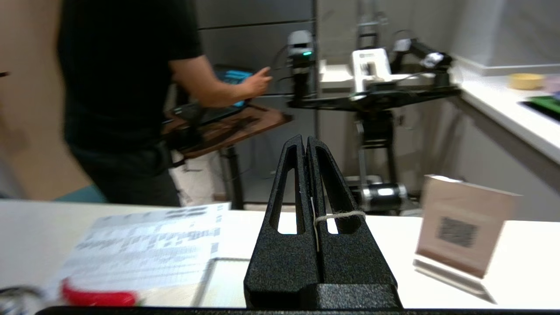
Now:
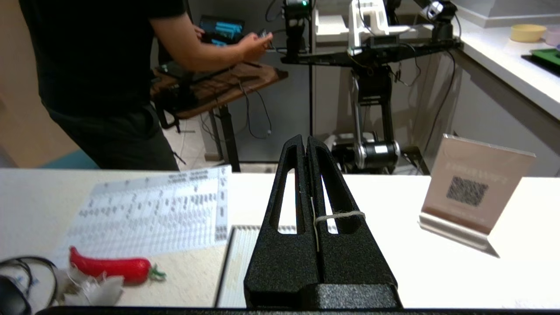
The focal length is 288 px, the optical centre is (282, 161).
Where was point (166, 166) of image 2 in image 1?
[169, 202]
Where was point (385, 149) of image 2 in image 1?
[390, 192]
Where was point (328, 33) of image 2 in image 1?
[333, 80]
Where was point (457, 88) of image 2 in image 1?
[461, 132]
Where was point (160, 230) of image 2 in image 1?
[151, 265]
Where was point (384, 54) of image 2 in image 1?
[386, 100]
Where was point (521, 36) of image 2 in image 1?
[519, 84]
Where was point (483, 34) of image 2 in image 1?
[482, 82]
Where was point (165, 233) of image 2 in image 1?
[155, 267]
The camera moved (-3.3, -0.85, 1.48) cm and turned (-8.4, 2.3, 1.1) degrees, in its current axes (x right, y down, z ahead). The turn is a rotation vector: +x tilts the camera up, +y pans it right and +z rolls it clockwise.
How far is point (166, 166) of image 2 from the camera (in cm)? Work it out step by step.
In image 1: (169, 202)
Lens distortion: small
Without the rotation = (169, 202) rotated by (8.4, -2.3, -1.1) degrees = (157, 162)
Parallax in x = 157 - 166 = -9 px, too small to triangulate
Depth ≈ 90.4 cm
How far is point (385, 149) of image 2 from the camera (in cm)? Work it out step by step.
In image 1: (390, 192)
Lens distortion: small
Without the rotation = (390, 192) rotated by (8.4, -2.3, -1.1) degrees = (377, 148)
Parallax in x = 377 - 385 = -8 px, too small to triangulate
Depth ≈ 125.6 cm
